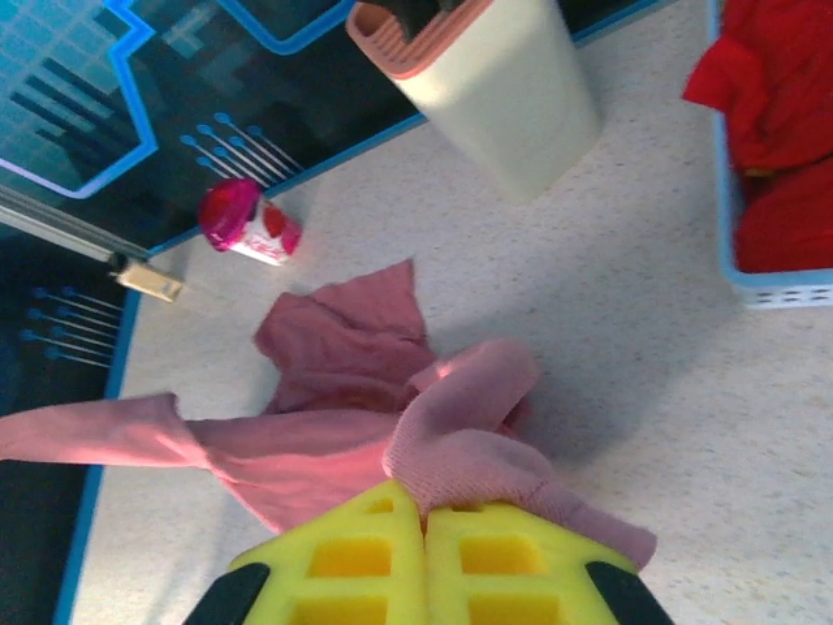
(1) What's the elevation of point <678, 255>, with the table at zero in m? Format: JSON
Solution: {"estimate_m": 0.000}
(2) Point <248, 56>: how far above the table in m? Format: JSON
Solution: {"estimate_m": 0.166}
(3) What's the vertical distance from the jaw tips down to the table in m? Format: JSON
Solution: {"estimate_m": 0.331}
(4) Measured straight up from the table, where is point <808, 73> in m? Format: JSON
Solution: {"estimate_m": 0.085}
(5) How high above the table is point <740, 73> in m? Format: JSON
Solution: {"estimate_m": 0.092}
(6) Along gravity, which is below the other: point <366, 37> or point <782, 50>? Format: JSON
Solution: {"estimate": "point <782, 50>"}
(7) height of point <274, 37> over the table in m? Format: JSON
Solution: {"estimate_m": 0.166}
